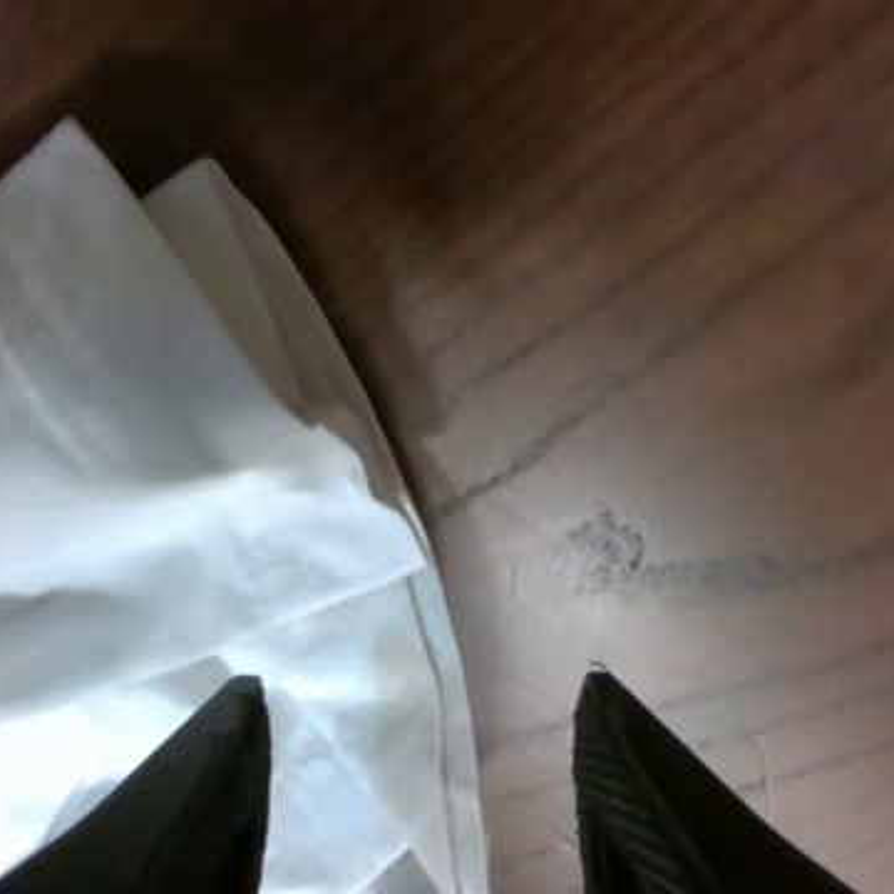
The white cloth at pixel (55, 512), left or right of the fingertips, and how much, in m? left: 0.055 metres
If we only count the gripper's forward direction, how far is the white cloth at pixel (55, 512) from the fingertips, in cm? ~3.4 centimetres
